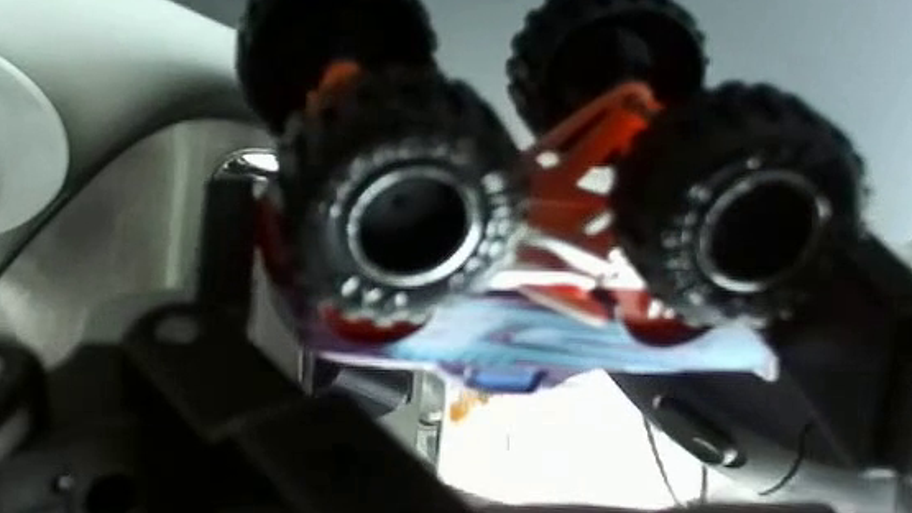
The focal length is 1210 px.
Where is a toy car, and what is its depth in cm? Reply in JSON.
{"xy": [603, 249], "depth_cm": 15.2}
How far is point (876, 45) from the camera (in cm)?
22.6
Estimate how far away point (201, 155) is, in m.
0.530
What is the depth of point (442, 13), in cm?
22.4
